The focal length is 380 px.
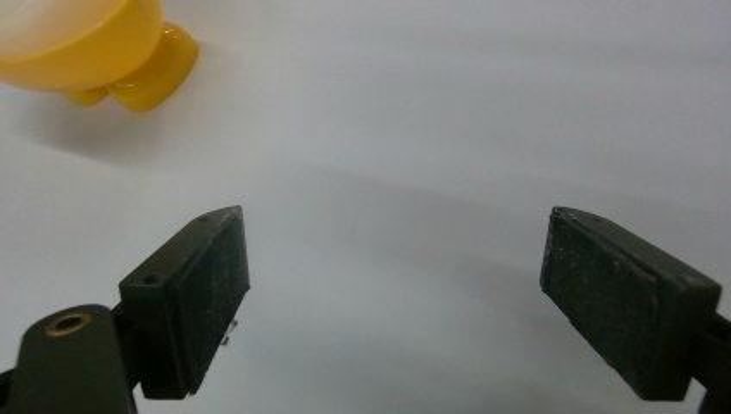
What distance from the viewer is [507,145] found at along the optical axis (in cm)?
13.9

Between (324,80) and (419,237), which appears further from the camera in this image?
(324,80)

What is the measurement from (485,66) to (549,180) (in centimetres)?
5.3

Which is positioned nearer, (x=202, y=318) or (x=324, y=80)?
(x=202, y=318)

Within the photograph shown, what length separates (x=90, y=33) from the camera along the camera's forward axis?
0.140m

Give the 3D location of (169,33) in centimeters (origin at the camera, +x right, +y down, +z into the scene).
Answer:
(-9.7, -8.6, 18.6)

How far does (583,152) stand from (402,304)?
82 millimetres

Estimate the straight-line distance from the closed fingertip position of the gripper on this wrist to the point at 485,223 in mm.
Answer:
39

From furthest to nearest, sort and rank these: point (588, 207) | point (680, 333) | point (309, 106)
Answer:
point (309, 106) > point (588, 207) > point (680, 333)

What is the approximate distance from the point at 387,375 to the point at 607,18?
15.5 centimetres

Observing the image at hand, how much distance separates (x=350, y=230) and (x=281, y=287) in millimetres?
35

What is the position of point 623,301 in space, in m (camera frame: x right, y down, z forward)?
(0.048, 0.017, 0.069)

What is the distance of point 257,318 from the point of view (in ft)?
0.471

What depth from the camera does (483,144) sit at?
142 mm

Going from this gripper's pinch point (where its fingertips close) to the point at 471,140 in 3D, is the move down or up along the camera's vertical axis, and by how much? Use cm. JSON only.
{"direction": "up", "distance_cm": 3.2}

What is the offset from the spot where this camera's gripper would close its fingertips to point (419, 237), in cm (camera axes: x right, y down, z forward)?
(1.1, 0.5, 2.4)

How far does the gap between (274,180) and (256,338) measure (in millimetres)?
65

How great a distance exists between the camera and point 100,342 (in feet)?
0.185

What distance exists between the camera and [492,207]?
0.437 feet

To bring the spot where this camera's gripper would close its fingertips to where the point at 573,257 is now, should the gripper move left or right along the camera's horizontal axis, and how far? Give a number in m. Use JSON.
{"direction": "right", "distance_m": 0.037}

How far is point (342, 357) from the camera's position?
13.1 cm

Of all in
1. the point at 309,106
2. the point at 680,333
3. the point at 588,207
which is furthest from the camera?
the point at 309,106

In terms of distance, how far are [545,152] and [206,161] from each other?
0.475 ft

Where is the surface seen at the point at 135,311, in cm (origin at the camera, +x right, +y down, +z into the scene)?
(-3.9, 1.8, 6.2)

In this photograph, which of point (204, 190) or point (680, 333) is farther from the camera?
point (204, 190)

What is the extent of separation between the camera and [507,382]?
0.116 m

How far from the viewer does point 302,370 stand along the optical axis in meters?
0.134
